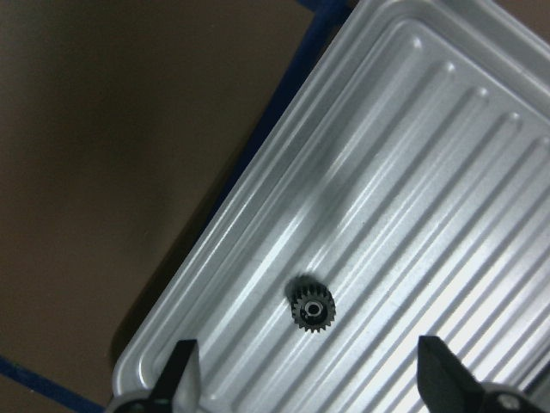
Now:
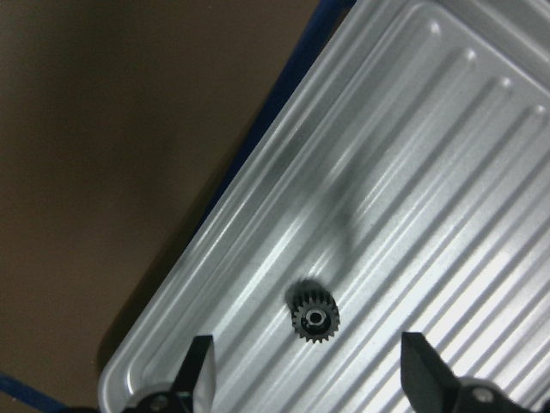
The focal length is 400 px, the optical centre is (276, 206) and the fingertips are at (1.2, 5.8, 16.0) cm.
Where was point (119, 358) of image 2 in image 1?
[130, 351]
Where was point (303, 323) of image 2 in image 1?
[302, 314]
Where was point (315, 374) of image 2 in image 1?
[314, 362]
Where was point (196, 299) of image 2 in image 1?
[202, 294]
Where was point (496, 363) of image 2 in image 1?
[481, 349]
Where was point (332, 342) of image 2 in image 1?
[329, 331]
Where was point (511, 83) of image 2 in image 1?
[488, 92]
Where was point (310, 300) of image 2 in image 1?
[308, 293]
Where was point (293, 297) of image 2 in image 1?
[292, 290]
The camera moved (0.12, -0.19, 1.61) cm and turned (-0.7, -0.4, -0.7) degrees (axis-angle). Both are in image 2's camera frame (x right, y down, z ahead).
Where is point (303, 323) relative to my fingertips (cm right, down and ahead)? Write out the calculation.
Same point in image 1: (302, 314)
Lens distortion: small
With the camera's turn undone = (302, 314) rotated by (0.7, 0.4, 0.7) degrees = (303, 309)
Shift in y = 309 − 323 = -14 px
Pixels from centre = 309 − 206 = 103 px
Depth = (focal length × move down − pixels from centre × move ahead) / shift = (400 × (-0.19) − 103 × 1.61) / (-14) = (-76 − 165.83) / (-14) = -241.83 / (-14) = 17.3 cm
Right of the camera = (x − centre x) × depth / focal length = (303 − 276) × 17.3 / 400 = 1.2 cm
Down from the camera = (y − centre y) × depth / focal length = (323 − 206) × 17.3 / 400 = 5.1 cm
From the fingertips = (right, down, depth) − fingertips = (1.2, 5.1, 17.3) − (1.2, 5.8, 16.0) = (0.0, -0.7, 1.3) cm
Would closing now pinch that exact spot? maybe
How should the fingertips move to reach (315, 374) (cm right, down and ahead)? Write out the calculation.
Same point in image 1: (314, 362)
Lens distortion: small
With the camera's turn undone = (314, 362) rotated by (0.7, 0.4, 0.7) degrees = (315, 357)
Shift in y = 357 − 374 = -17 px
Pixels from centre = 357 − 206 = 151 px
Depth = (focal length × move down − pixels from centre × move ahead) / shift = (400 × (-0.19) − 151 × 1.61) / (-17) = (-76 − 243.11) / (-17) = -319.11 / (-17) = 18.8 cm
Right of the camera = (x − centre x) × depth / focal length = (315 − 276) × 18.8 / 400 = 1.8 cm
Down from the camera = (y − centre y) × depth / focal length = (374 − 206) × 18.8 / 400 = 7.9 cm
From the fingertips = (right, down, depth) − fingertips = (1.8, 7.9, 18.8) − (1.2, 5.8, 16.0) = (0.6, 2.1, 2.8) cm
Would closing now pinch that exact spot? no
